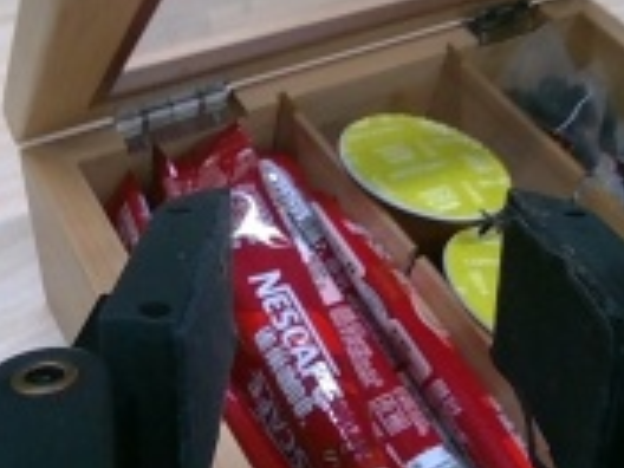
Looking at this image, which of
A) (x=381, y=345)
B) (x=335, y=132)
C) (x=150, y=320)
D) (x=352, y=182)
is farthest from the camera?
(x=335, y=132)

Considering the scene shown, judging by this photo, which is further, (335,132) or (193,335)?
(335,132)

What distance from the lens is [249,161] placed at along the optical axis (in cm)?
21.9

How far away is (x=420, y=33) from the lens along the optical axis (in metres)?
0.268

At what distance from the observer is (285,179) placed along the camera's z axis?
0.725 ft

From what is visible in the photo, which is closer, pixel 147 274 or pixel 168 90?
pixel 147 274

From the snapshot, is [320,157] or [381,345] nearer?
[381,345]

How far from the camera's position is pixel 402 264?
0.209m

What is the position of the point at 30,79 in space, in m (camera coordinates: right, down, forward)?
(-0.066, -0.036, 0.179)

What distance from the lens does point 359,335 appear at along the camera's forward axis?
0.641ft

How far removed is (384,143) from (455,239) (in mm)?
38

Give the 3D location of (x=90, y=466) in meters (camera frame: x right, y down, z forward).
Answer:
(-0.017, 0.018, 0.061)

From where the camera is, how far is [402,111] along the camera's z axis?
27.7 centimetres

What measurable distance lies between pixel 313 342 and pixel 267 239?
3.2 centimetres

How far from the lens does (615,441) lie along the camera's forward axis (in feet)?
0.237

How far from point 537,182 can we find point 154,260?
19.2 centimetres

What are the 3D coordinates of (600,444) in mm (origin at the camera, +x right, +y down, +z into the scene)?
(27, 20, 73)

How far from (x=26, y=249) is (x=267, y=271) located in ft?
0.426

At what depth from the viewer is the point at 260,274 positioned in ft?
0.620

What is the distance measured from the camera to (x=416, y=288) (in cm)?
20.7

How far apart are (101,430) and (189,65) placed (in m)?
0.165

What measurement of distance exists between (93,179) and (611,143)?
7.36 inches

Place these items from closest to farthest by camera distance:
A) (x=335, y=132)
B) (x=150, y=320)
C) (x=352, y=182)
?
(x=150, y=320) < (x=352, y=182) < (x=335, y=132)
